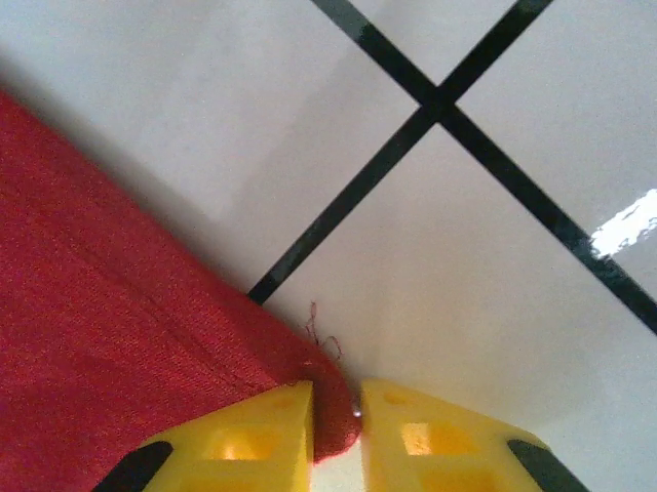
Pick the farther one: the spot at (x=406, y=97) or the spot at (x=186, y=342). spot at (x=186, y=342)
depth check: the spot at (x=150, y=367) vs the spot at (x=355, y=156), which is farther spot at (x=150, y=367)
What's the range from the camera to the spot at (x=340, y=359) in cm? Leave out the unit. 8.9
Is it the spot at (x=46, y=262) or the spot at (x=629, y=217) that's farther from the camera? spot at (x=46, y=262)
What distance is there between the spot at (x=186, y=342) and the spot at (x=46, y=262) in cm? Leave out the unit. 3.7
